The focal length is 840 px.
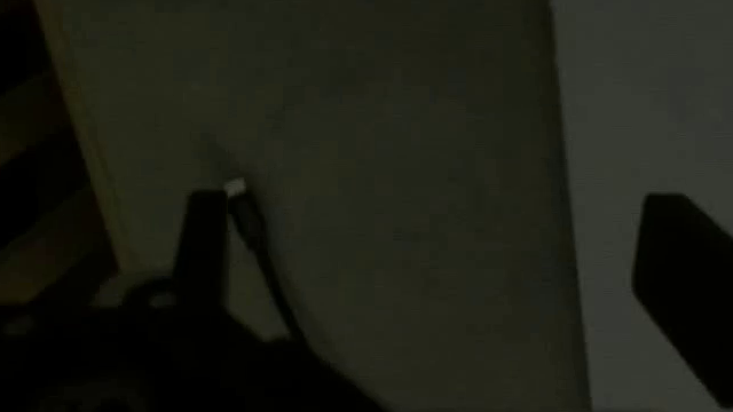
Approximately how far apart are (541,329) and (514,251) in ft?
0.09

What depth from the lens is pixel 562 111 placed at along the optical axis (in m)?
0.23

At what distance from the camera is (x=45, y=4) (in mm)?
254

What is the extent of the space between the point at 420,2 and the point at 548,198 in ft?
0.21

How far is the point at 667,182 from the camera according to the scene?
0.23m

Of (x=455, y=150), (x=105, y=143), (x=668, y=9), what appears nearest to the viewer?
(x=668, y=9)

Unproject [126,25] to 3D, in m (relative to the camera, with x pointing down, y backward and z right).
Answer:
(-0.056, -0.250, -0.074)

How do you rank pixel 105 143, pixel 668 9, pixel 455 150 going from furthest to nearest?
1. pixel 105 143
2. pixel 455 150
3. pixel 668 9

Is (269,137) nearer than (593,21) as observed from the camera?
No

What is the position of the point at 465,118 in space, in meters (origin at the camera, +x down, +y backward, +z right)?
(-0.024, -0.234, 0.027)

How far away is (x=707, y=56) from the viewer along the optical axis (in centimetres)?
20.9

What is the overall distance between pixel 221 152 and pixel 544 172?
0.10 m

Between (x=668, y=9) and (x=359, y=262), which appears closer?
(x=668, y=9)

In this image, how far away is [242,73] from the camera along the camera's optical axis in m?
0.25

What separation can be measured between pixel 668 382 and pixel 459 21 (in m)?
0.12

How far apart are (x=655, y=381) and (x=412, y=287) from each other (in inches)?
2.90

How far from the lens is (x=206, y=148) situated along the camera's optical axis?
0.863 ft

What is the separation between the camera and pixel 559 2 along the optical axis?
0.21m

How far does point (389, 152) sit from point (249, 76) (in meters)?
0.05

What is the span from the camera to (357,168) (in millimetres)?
251

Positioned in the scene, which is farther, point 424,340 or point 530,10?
point 424,340

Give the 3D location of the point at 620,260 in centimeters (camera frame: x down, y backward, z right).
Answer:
(1.4, -24.2, 6.9)

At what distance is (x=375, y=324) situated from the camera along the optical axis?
277mm
